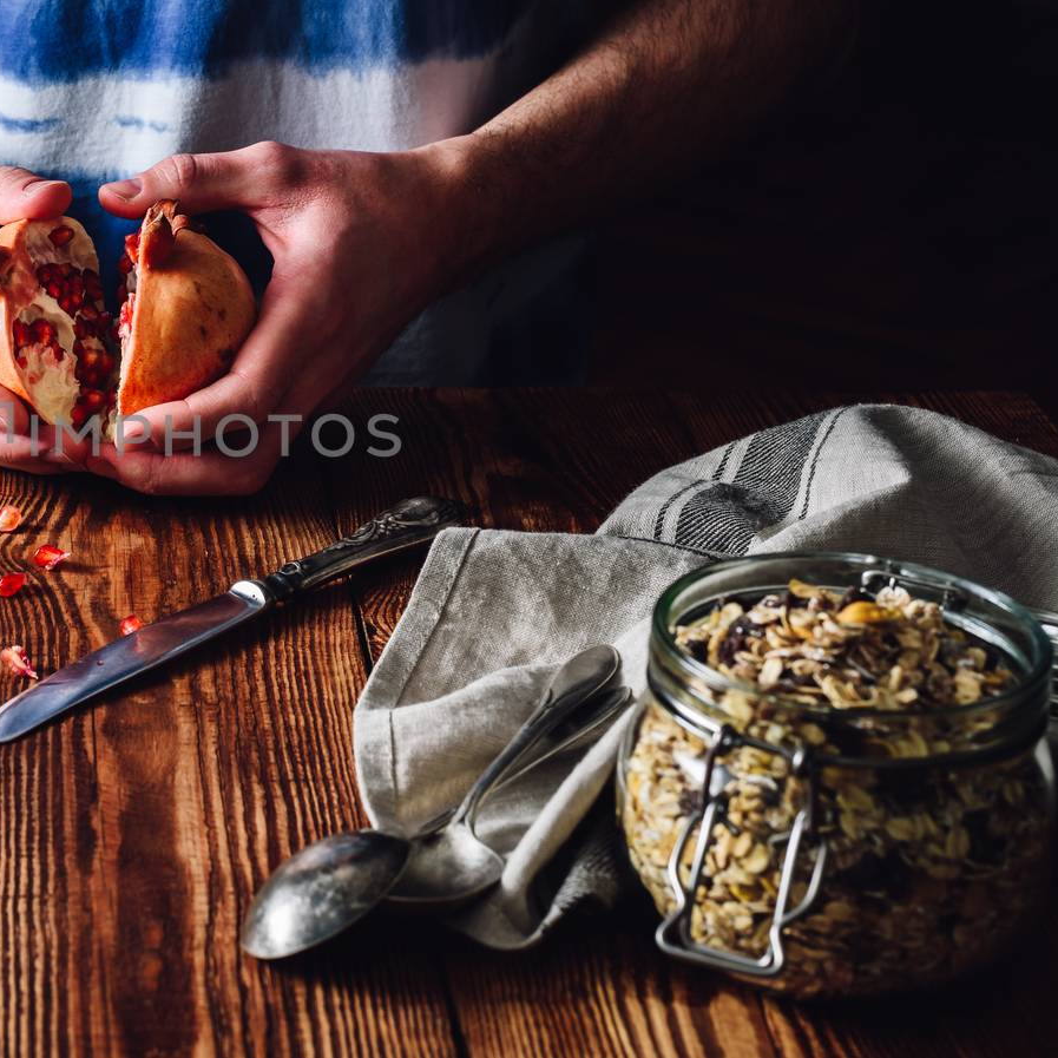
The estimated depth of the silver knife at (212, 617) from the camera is 0.947 m.
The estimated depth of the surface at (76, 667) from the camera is 0.919 m.
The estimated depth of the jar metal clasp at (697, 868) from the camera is 0.759 m.
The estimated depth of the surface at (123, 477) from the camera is 1.034 m.
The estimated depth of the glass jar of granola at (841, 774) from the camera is 0.750 m.
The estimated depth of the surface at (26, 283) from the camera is 1.058 m.
